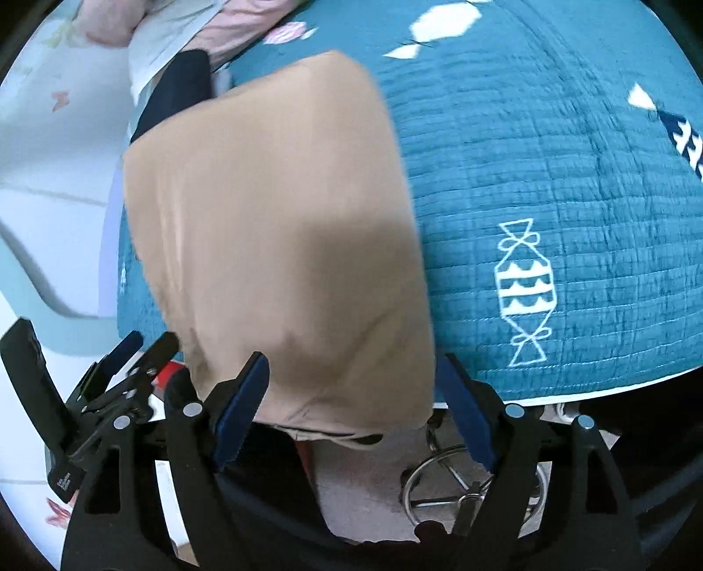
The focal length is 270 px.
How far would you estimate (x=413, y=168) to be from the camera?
176mm

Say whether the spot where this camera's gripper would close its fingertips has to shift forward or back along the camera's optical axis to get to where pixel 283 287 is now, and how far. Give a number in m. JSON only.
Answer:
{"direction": "forward", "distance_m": 0.031}

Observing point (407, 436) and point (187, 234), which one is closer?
point (187, 234)

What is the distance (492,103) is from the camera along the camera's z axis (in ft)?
0.477

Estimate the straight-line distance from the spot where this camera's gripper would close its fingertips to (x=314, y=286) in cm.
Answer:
5.1

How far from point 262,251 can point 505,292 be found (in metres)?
0.148

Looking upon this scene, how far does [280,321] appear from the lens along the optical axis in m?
0.163

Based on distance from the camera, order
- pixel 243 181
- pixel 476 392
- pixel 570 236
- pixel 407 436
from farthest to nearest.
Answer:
pixel 407 436 → pixel 243 181 → pixel 570 236 → pixel 476 392

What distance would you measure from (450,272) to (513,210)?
2.25 inches

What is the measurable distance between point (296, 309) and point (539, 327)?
0.473ft

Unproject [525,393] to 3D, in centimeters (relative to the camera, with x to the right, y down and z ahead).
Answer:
(10.3, 6.3, 12.8)

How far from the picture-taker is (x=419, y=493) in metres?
0.556

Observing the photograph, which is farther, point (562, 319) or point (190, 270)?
point (190, 270)

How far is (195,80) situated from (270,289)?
0.377 metres

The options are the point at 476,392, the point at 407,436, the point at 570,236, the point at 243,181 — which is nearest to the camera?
the point at 476,392

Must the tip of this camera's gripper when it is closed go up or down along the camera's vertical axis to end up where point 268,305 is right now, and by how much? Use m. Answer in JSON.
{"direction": "up", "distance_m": 0.025}

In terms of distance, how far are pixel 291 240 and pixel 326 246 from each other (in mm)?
21

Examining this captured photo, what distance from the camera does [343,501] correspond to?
705 millimetres

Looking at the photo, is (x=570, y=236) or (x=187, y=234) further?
(x=187, y=234)

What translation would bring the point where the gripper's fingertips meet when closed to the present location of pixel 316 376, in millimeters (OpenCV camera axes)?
(-23, 19, 32)

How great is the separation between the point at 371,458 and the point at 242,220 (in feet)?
2.439

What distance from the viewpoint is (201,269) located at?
176 millimetres

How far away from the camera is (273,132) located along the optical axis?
0.495 feet

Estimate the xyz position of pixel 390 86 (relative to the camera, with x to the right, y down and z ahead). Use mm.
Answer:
(34, -174, 187)

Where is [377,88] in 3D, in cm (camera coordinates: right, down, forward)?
(2.3, -17.7, 19.3)

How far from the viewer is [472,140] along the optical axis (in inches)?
6.09

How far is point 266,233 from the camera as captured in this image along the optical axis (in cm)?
15.9
